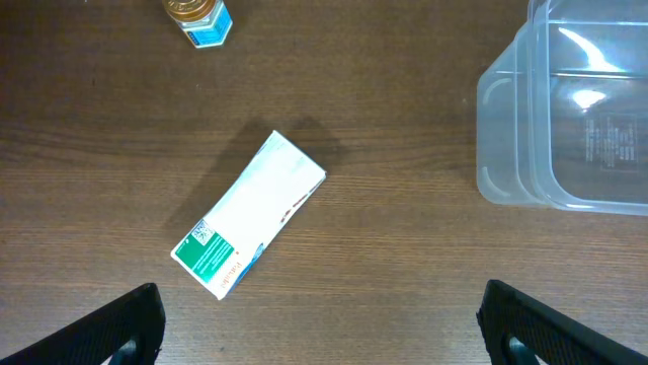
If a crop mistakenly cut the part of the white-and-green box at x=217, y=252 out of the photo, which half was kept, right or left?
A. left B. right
B

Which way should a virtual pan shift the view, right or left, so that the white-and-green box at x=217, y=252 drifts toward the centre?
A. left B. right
A

